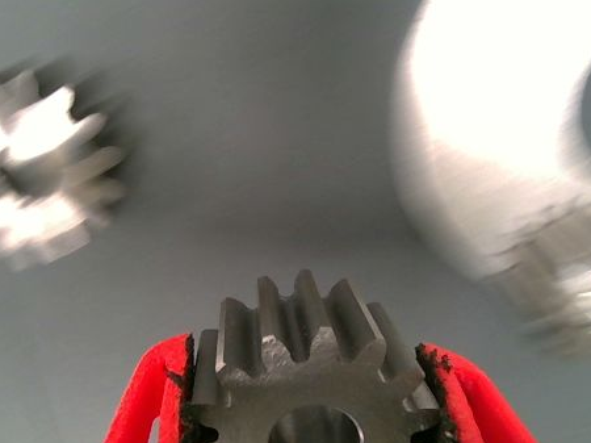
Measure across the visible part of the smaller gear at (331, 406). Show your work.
Real span ~ 3.8 cm
Endpoints: (192, 403), (437, 410)
Apparent span = sqrt((437 - 192)**2 + (410 - 403)**2) = 245 px
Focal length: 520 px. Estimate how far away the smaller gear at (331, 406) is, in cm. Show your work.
Depth = focal length * real span / apparent span = 520 * 3.8 / 245 = 8.1 cm
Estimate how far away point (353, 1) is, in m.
0.142
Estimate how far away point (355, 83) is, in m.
0.151
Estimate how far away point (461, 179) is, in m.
0.162
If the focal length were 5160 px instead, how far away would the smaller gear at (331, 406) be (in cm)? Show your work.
Depth = focal length * real span / apparent span = 5160 * 3.8 / 245 = 80.0 cm
